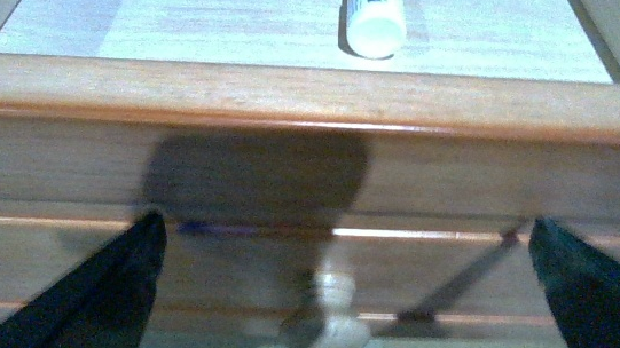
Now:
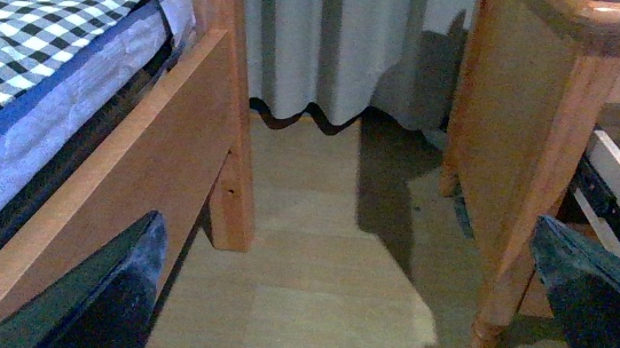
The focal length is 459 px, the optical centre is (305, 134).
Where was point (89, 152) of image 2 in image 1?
out of view
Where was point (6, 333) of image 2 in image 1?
on the gripper
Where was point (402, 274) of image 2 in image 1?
hidden
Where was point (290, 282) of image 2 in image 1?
hidden
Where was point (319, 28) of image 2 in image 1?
out of view
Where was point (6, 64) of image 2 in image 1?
out of view
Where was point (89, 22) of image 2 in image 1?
out of view
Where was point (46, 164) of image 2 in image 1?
out of view
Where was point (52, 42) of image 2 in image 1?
out of view
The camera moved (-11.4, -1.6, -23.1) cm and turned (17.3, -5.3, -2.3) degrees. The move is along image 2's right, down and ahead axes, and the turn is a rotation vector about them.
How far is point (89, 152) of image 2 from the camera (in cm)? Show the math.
In image 1: out of view, so can't triangulate
Depth by eye ≈ 33.0 cm
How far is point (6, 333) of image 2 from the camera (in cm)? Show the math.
In image 1: it moves with the camera, so can't triangulate
Depth by eye ≈ 6.5 cm
